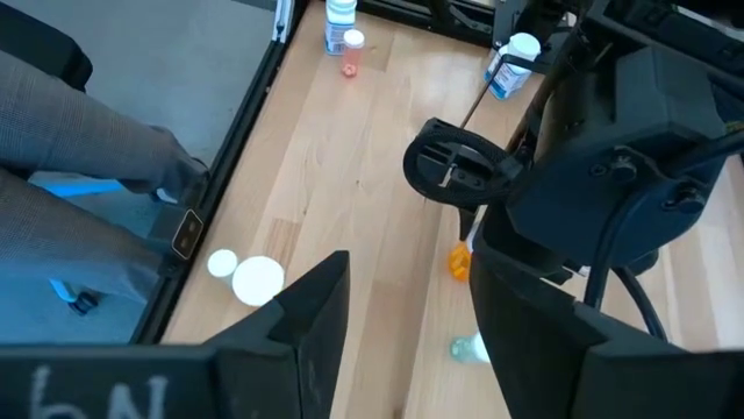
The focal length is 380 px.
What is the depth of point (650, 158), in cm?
13.1
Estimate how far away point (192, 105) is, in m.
1.405
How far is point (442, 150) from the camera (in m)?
0.274
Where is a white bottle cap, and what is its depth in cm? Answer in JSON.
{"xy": [523, 47], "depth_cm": 49.8}
